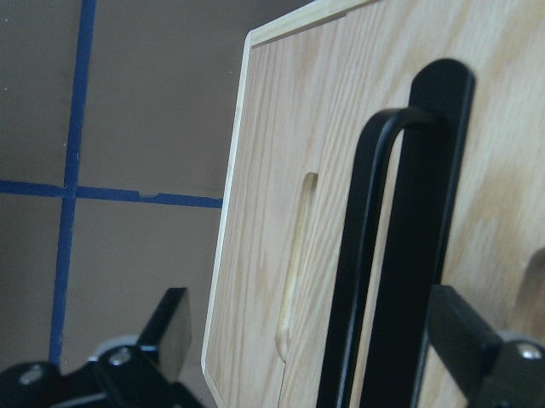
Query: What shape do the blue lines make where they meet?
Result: A cross
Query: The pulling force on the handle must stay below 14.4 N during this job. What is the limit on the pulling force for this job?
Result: 14.4 N
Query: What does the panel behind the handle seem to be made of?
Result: Light-coloured wood
Query: Does the gap between the lens and the handle near (359, 241) exceed 28cm?
Result: nope
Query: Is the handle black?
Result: Yes, the handle is black.
Query: How far does the camera sit from the spot at pixel (12, 188)? Use cm.
Result: about 30.6cm
